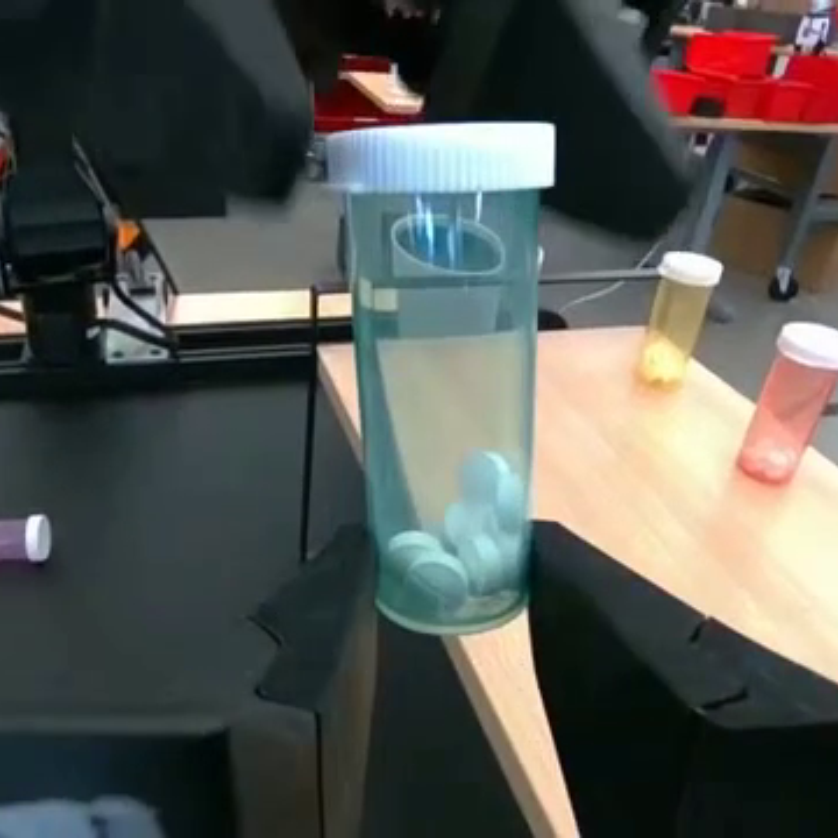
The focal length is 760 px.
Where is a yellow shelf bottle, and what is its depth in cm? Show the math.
Location: (683, 315)
Opposite edges: (651, 386), (696, 251)
Apparent size = sqrt((696 - 651)^2 + (386 - 251)^2) = 142 px
Actual size: about 6.6 cm
Distance from the camera = focal length * actual size / apparent size = 760 * 6.6 / 142 = 35.3 cm
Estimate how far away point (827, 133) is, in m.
2.855
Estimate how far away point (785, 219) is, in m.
3.251
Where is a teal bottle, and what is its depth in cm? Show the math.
Location: (438, 443)
Opposite edges: (439, 126), (439, 634)
Apparent size = 634 - 126 = 508 px
Actual size: about 6.4 cm
Distance from the camera = focal length * actual size / apparent size = 760 * 6.4 / 508 = 9.6 cm
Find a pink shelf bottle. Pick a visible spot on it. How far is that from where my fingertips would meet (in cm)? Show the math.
Where the fingertips would meet: at (446, 551), depth: about 10.9 cm
Pink shelf bottle: at (790, 401), depth: about 28.9 cm
Ahead = object depth - fingertip depth = 28.9 - 10.9 = 18.0 cm
Right of the fingertips: about 15.0 cm
Down from the fingertips: about -2.7 cm
Distance = sqrt(ahead^2 + right^2 + down^2) = sqrt(18.0^2 + 15.0^2 + (-2.7)^2) = 23.6 cm
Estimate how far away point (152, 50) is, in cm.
8.8
